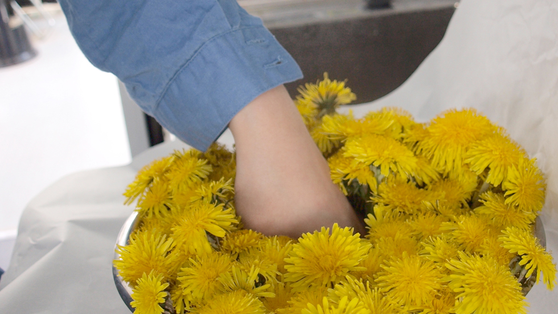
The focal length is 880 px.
Can you tell how far the point at [552, 6] is from the camera, in m? Answer in a sentence.
Answer: The point at [552, 6] is at a depth of 0.666 metres.
i need the depth for the rolled-up sleeve cuff
[m] Answer in a sentence.
Answer: The camera sees the rolled-up sleeve cuff at a depth of 0.600 metres.
please estimate depth for the pile of yellow flowers
[m] Answer in a sentence.
Answer: Looking through the camera, the pile of yellow flowers is about 0.553 metres away.
I want to know how far the point at [205, 37] is from the camera. [m] Answer in a sentence.
Answer: The distance between the lens and the point at [205, 37] is 0.597 metres.
Looking at this photo, what's the depth of the point at [542, 53], in m? Answer in a sentence.
Answer: The camera's distance to the point at [542, 53] comes out to 0.672 metres.
Depth estimate for the point at [160, 51], please. [m] Answer in a sentence.
Answer: The camera sees the point at [160, 51] at a depth of 0.600 metres.
